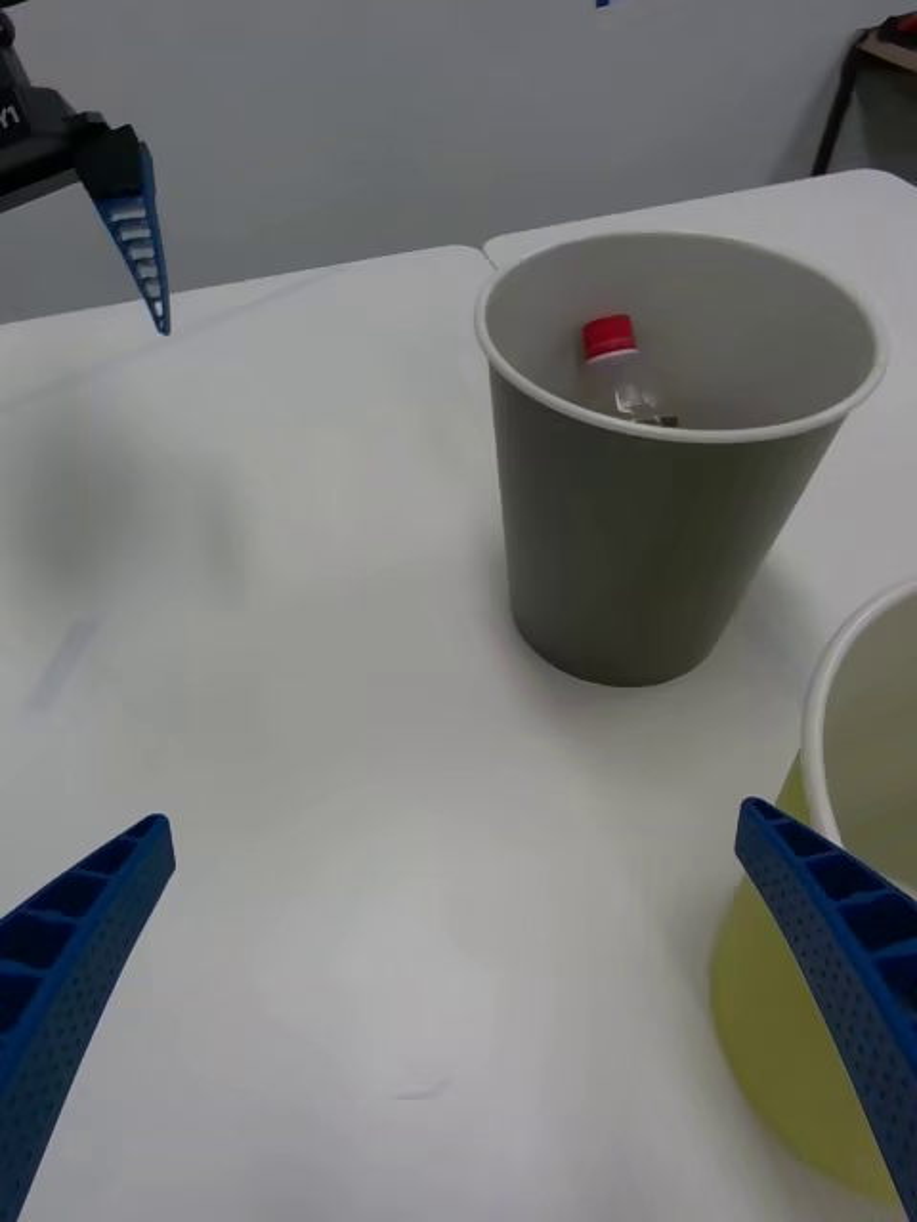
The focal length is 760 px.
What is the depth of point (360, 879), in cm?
42.8
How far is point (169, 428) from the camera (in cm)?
69.9
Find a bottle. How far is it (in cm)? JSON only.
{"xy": [623, 375], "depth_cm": 46.7}
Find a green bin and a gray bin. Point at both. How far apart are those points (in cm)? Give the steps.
Green bin: at (767, 1032), depth ~ 31.2 cm
Gray bin: at (629, 537), depth ~ 39.3 cm
Difference in the image plane ~ 22.0 cm
Depth difference = 39.3 - 31.2 = 8.1 cm
Distance = sqrt(difference in the image plane**2 + depth difference**2) = sqrt(22.0**2 + 8.1**2) = 23.4 cm
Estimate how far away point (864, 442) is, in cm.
66.7
